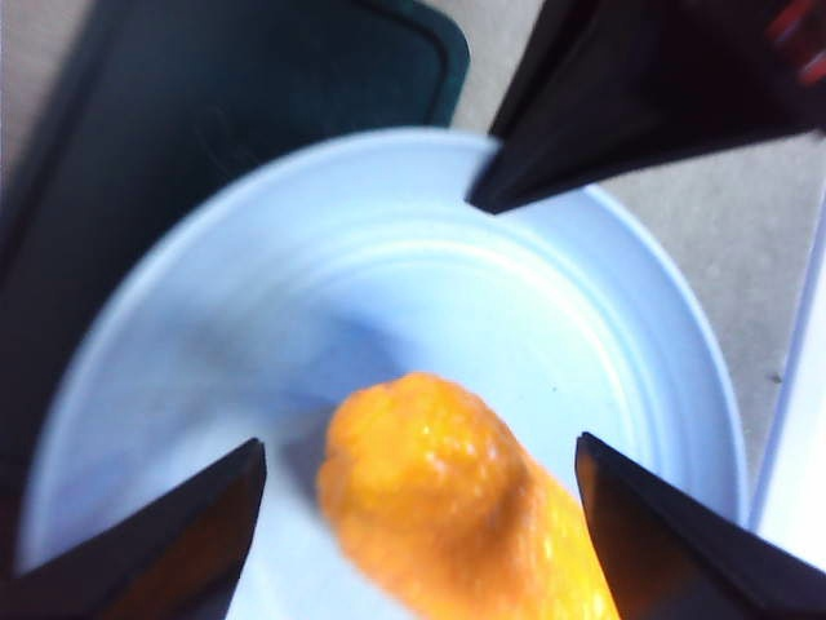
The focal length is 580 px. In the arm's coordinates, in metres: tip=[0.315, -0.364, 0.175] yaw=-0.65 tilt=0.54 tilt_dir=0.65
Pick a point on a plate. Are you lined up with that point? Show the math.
Plate: pixel (342, 270)
Where the gripper would land: (421, 449)
Error right in the image ~ -0.018 m
Error up in the image ~ 0.052 m
Image right, in the arm's axes = (cos(yaw), sin(yaw)) = (cos(-0.65), sin(-0.65)) = (0.796, -0.605)
Image up, in the arm's axes = (-sin(yaw), cos(yaw)) = (0.605, 0.796)
Move = error right * image right + error up * image up = -0.018 * (0.796, -0.605) + 0.052 * (0.605, 0.796) = (0.017, 0.052) m
Goal = tip + move = (0.315, -0.364) + (0.017, 0.052) = (0.332, -0.312) m
Distance to move = sqrt(0.017**2 + 0.052**2) = 0.055 m
Lined up (within 0.02 m)? 0.055 >= 0.02, so no
